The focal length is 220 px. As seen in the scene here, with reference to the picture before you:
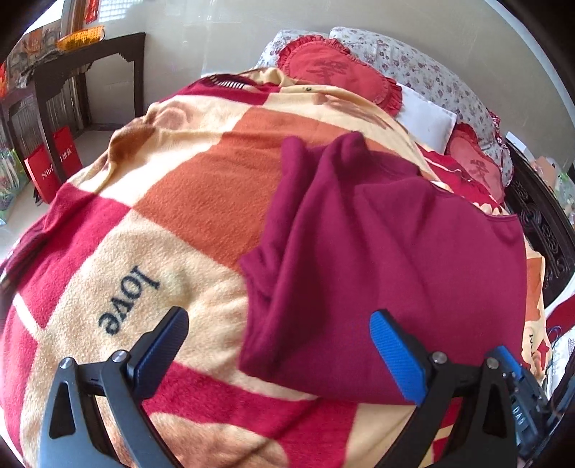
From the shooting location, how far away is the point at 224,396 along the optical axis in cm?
11.1

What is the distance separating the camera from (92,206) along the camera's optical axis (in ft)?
0.51

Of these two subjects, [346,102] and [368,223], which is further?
[346,102]

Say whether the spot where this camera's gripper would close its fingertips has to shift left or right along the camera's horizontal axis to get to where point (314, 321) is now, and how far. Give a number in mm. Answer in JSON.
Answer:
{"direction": "right", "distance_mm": 23}

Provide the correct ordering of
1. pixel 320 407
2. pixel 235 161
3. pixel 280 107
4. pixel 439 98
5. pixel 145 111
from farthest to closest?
pixel 145 111 > pixel 439 98 > pixel 280 107 > pixel 235 161 > pixel 320 407

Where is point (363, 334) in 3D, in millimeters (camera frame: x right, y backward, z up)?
(57, -131, -59)

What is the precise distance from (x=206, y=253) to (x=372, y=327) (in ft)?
0.41

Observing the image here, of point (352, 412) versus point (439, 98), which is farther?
point (439, 98)

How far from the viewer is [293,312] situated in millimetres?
123

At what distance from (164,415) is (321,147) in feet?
0.90

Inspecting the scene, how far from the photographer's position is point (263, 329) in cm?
11.9

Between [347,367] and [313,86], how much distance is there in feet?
1.52

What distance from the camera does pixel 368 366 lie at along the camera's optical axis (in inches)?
4.67

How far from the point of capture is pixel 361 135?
0.659ft

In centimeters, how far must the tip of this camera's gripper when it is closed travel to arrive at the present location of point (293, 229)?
5.1

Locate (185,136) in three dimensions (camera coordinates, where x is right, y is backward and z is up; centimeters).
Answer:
(-11.0, -22.5, 13.1)

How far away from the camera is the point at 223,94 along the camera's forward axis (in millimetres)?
289

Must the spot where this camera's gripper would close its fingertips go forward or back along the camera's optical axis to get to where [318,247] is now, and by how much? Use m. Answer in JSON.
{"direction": "forward", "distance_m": 0.020}

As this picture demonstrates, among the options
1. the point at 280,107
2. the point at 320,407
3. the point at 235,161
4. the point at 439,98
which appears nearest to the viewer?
the point at 320,407

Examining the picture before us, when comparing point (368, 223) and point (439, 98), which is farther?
point (439, 98)

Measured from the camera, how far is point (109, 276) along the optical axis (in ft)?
0.40

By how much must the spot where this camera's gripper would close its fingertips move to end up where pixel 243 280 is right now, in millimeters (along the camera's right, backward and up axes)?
(-25, -28, 9)

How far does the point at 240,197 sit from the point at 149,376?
159mm

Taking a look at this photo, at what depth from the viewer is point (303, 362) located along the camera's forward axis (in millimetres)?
116

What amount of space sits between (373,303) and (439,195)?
0.18 meters

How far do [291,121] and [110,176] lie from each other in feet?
0.77

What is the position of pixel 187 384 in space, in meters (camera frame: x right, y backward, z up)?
(-0.056, -0.108, -0.085)
